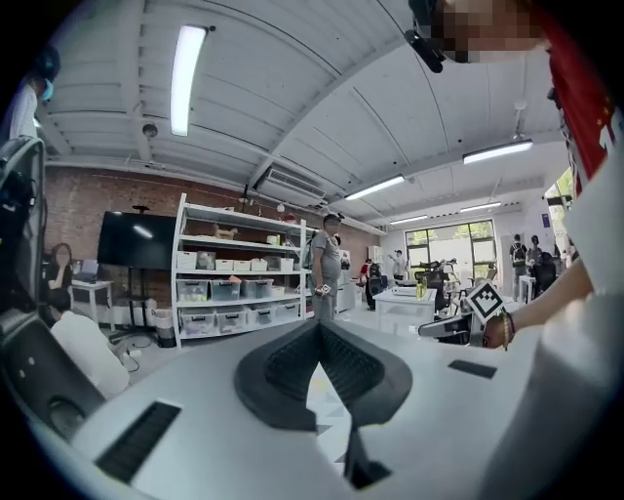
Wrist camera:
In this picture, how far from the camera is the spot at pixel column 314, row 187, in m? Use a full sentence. In this image, the depth of the spot at pixel column 314, row 187 is roughly 2.776 m.
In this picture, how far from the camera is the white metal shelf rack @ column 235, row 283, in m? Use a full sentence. The white metal shelf rack @ column 235, row 283 sits 1.839 m from the camera.
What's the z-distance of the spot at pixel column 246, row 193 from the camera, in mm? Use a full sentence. The z-distance from the camera to the spot at pixel column 246, row 193 is 2132 mm.
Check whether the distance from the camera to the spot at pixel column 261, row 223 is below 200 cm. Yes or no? no
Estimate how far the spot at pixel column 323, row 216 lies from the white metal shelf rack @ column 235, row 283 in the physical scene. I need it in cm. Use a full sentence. The Euclidean distance from the white metal shelf rack @ column 235, row 283 to the spot at pixel column 323, row 216 measures 282.9 cm.
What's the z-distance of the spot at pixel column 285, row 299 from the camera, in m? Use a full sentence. The spot at pixel column 285, row 299 is at a depth of 2.446 m.
